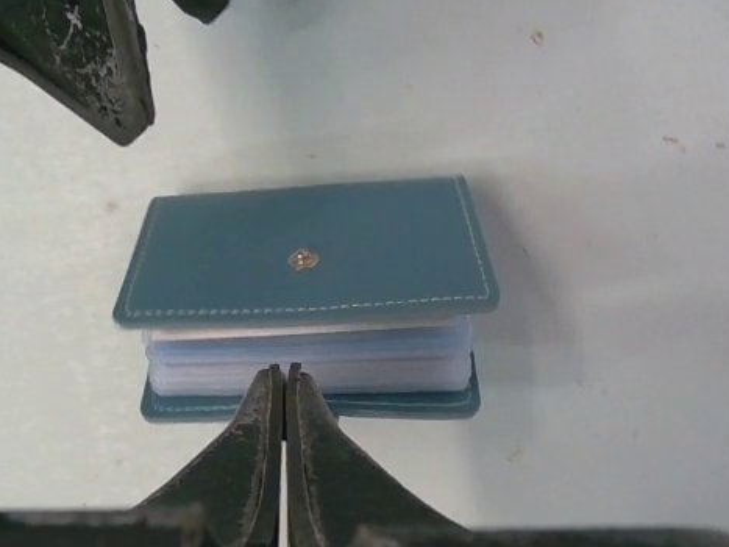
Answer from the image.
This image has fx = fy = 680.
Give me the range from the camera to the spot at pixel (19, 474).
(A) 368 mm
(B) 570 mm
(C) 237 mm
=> C
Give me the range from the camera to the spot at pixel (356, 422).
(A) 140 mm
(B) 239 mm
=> B
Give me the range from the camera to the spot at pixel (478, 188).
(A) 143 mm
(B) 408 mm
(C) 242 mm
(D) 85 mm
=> C
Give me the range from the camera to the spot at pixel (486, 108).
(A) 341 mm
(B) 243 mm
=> B
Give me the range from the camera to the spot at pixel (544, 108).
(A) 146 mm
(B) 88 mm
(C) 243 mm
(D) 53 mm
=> C
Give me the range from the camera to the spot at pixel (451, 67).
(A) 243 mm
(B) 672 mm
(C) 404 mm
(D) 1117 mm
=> A
